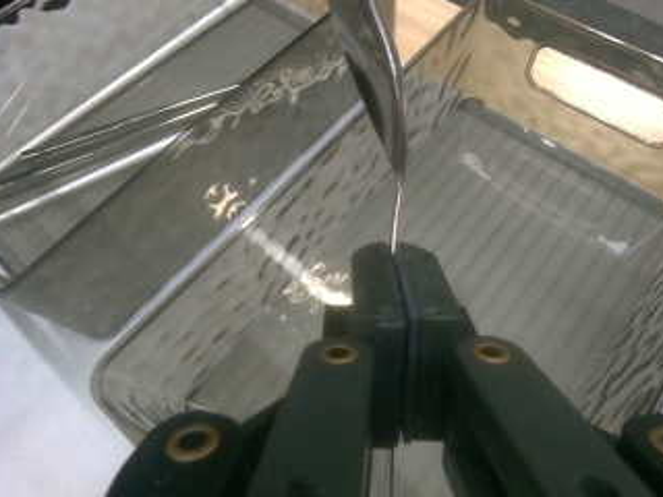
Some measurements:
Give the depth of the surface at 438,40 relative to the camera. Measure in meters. Maybe 0.22 meters.
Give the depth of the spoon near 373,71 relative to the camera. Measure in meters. Maybe 0.10 meters.
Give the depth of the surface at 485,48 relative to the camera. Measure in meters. Maybe 0.25 meters.
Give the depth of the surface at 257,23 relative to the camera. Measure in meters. Maybe 0.34 meters.
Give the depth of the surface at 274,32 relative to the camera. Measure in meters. Maybe 0.34 meters.
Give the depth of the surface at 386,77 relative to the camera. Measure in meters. Maybe 0.10 meters.
